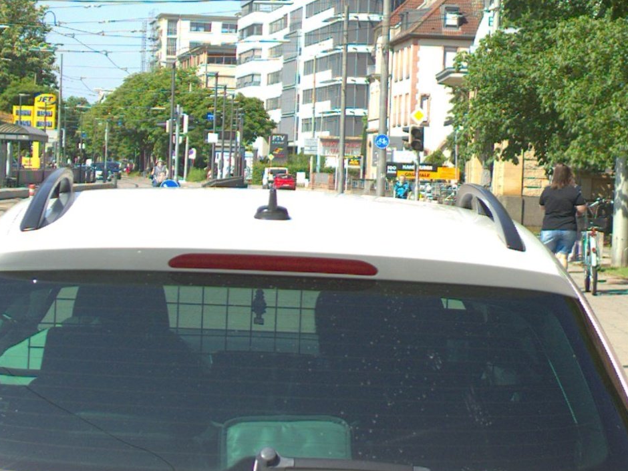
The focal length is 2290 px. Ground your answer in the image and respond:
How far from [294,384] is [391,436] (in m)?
0.24

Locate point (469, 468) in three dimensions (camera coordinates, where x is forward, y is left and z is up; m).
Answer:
(3.80, -0.26, -0.38)

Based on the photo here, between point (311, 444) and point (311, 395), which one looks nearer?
point (311, 444)

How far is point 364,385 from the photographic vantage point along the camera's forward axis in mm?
3904

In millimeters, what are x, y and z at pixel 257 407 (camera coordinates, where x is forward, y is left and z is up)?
(3684, 90, -275)

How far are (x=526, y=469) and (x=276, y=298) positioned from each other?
1.70 ft

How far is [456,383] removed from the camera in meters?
3.82

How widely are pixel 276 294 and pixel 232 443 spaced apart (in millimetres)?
282

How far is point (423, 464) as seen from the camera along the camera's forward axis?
3.80 m

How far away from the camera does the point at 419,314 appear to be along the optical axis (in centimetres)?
384

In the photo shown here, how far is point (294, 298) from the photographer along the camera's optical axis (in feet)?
12.9

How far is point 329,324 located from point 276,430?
0.20 meters

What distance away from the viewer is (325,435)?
11.9ft

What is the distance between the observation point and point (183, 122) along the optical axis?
70654mm

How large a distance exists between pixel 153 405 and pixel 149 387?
135mm

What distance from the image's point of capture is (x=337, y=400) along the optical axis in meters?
3.79

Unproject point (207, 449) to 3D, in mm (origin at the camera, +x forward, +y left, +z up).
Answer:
(3831, 178, -355)

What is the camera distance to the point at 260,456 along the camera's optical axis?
3789 mm

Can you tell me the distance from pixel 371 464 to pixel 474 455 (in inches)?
8.2
